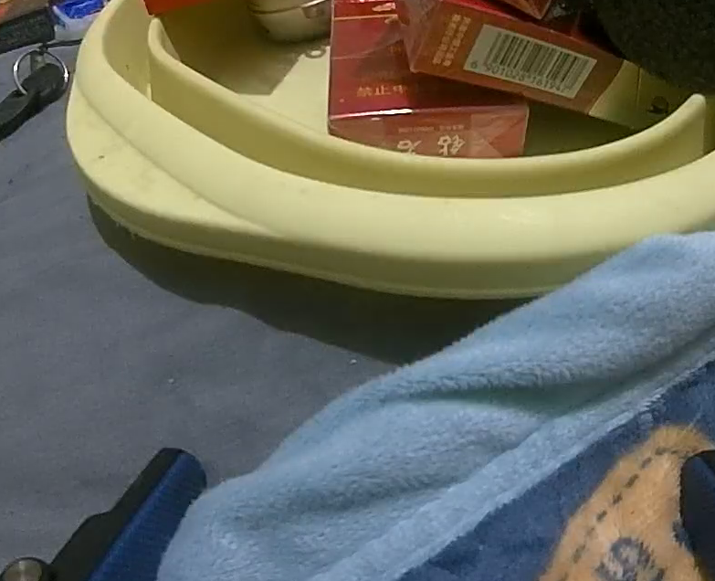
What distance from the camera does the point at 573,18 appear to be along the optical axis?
0.381 ft

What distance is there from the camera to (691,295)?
82 mm

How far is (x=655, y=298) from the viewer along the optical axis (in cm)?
8.2

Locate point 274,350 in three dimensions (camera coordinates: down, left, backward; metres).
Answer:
(0.013, 0.018, -0.122)

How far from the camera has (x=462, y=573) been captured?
84 millimetres

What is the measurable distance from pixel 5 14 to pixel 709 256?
0.330m

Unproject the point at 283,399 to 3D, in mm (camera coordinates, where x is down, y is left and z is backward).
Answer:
(22, 15, -114)

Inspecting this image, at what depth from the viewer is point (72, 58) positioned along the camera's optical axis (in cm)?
22.4

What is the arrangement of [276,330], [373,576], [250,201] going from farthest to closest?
[276,330]
[250,201]
[373,576]

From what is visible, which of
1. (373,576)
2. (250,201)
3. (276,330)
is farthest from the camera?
(276,330)

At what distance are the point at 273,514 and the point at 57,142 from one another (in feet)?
0.541

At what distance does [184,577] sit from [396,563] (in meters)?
0.035

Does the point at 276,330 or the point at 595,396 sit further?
the point at 276,330

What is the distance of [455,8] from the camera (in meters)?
0.114

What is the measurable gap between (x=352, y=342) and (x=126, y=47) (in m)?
0.132

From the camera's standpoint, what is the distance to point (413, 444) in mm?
83

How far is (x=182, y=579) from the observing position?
82mm

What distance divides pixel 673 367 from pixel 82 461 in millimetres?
120

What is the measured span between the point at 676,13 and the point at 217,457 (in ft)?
0.443

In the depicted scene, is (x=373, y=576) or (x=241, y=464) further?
(x=241, y=464)

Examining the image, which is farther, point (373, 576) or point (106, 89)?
point (106, 89)

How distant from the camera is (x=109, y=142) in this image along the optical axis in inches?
4.93

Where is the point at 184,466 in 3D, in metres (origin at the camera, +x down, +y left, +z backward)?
(0.032, 0.033, -0.099)
